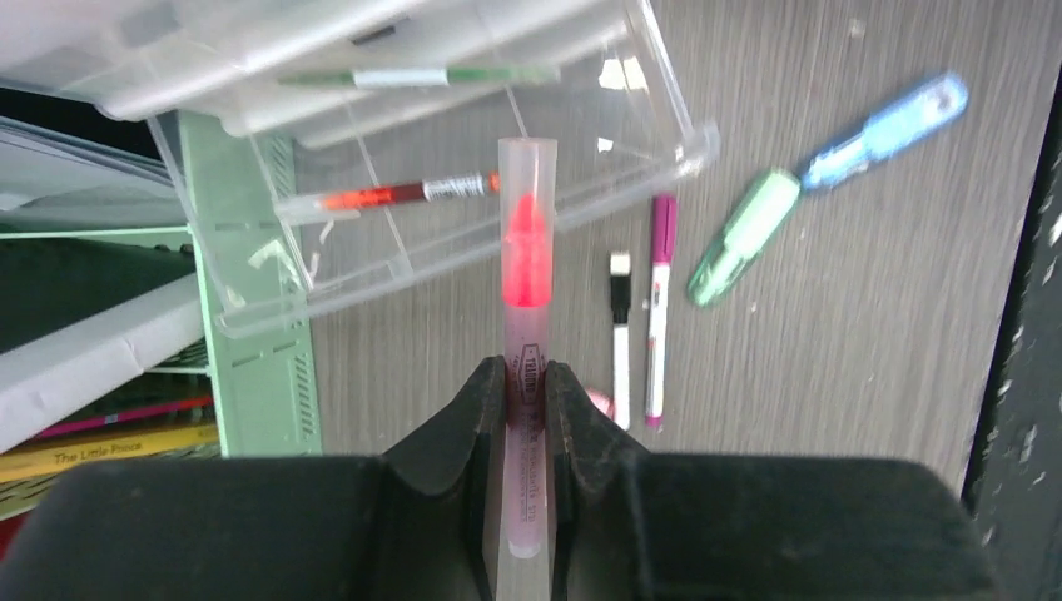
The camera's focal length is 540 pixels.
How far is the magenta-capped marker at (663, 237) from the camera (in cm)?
31.8
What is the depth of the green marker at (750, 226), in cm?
29.4
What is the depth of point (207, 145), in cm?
26.6
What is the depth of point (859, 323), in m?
0.310
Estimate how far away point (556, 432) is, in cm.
9.3
